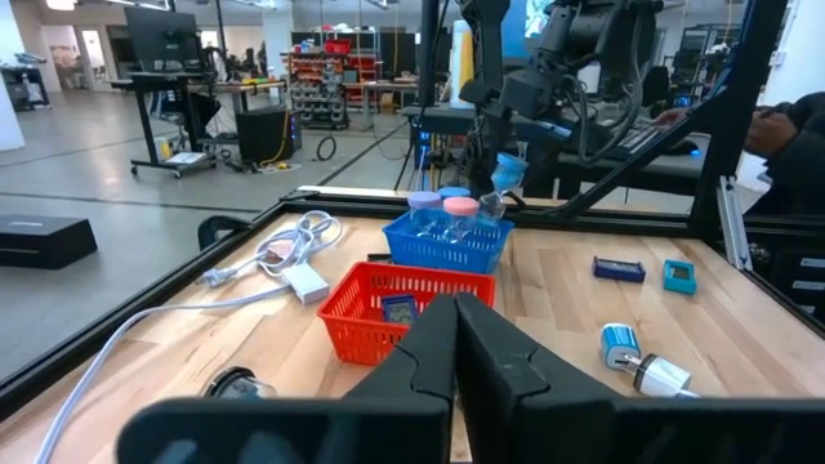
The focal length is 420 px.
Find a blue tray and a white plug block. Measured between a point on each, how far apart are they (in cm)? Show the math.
Blue tray: pixel (426, 251), depth ≈ 54.5 cm
White plug block: pixel (311, 288), depth ≈ 49.5 cm
Gap in the image plane ≈ 14.3 cm
Depth gap = 54.5 - 49.5 = 5.0 cm
Straight-line distance = √(gap in the image plane² + depth gap²) = √(14.3² + 5.0²) = 15.1 cm
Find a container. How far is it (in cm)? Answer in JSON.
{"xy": [365, 337], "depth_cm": 36.8}
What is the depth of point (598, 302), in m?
0.499
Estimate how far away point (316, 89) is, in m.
4.938
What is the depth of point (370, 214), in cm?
76.0
